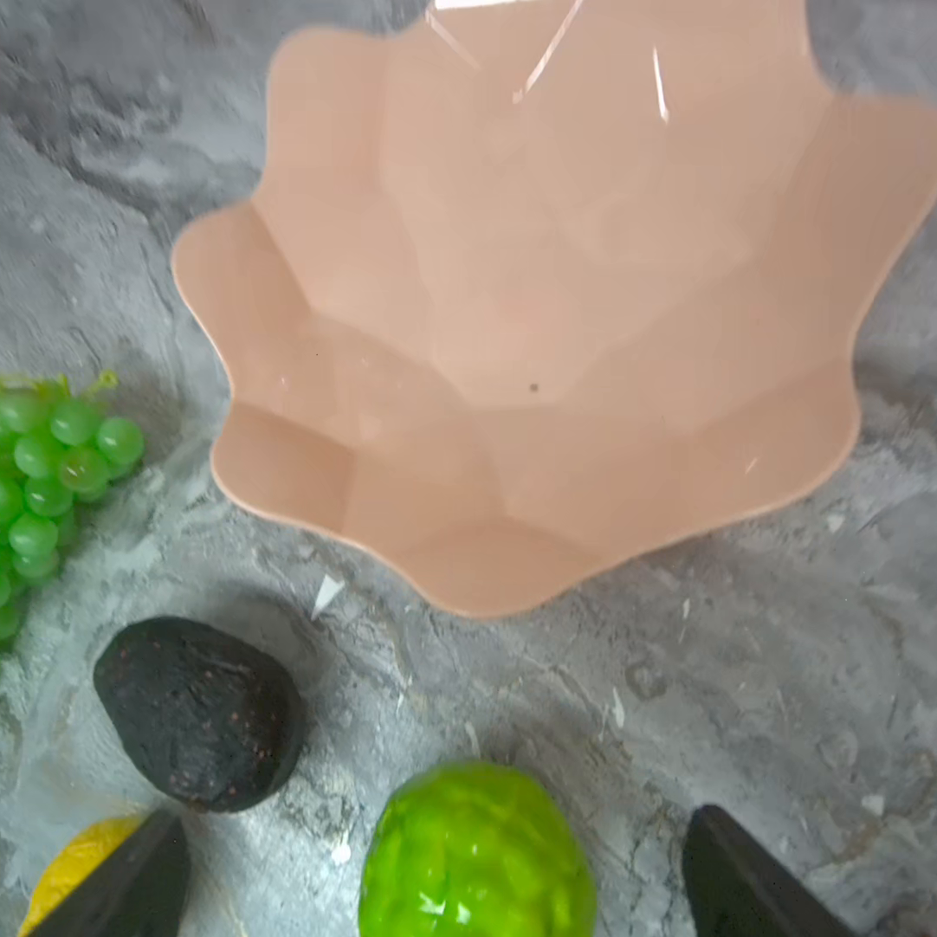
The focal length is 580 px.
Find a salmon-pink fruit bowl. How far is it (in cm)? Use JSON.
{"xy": [540, 298], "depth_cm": 25.2}
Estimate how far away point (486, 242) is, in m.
0.262
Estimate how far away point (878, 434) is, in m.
0.209
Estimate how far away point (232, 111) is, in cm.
34.3
